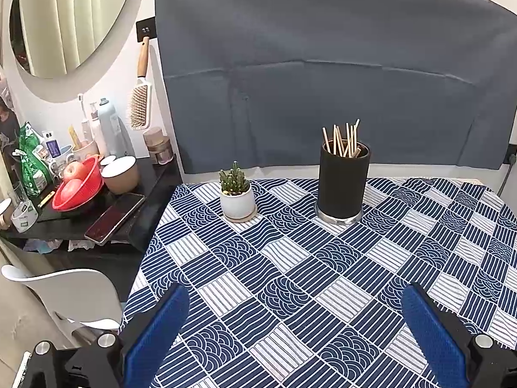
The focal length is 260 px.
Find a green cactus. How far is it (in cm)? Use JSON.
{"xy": [234, 184], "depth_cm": 55.9}
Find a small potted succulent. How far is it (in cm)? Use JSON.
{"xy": [239, 207], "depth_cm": 56.9}
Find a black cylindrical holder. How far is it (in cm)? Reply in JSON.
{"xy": [341, 174], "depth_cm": 53.8}
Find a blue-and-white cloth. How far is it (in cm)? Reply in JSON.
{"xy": [295, 335], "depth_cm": 38.2}
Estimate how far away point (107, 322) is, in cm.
54.3
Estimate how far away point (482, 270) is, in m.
0.461
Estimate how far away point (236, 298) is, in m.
0.436
